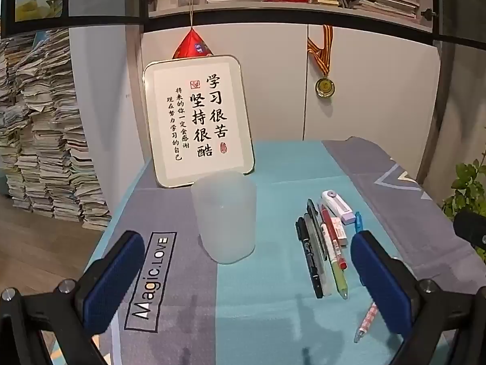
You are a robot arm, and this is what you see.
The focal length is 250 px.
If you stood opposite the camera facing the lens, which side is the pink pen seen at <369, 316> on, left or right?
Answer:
left
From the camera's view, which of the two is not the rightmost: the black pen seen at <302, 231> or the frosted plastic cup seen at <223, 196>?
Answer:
the frosted plastic cup
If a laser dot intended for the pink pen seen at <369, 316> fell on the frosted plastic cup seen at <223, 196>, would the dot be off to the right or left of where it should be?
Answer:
left
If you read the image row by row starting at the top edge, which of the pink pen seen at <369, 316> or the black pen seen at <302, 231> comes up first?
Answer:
the black pen
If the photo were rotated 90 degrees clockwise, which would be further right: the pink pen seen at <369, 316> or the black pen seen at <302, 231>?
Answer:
the black pen
